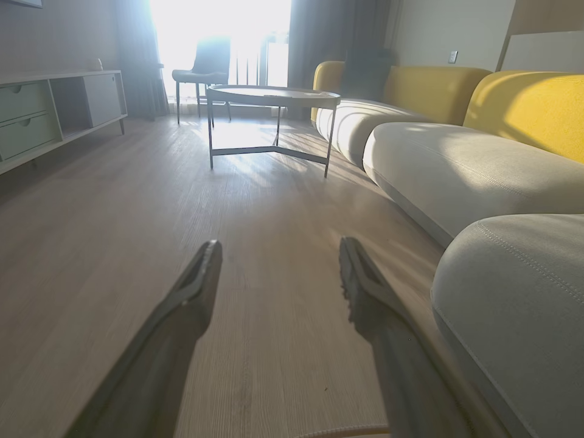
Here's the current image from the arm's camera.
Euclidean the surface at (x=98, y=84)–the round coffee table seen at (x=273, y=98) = 135 cm.
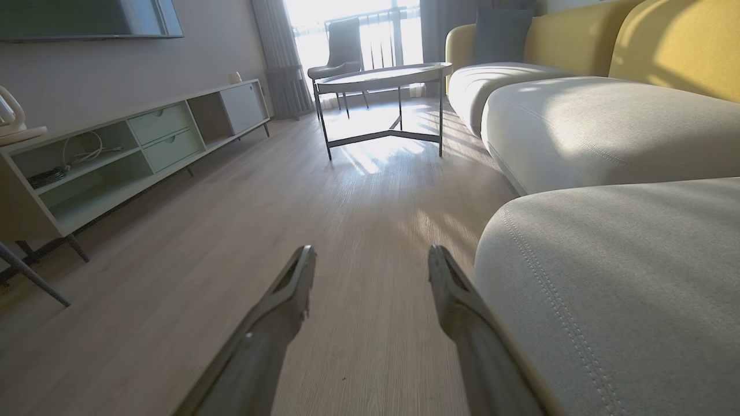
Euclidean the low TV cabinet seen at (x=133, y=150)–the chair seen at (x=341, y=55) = 273 cm.
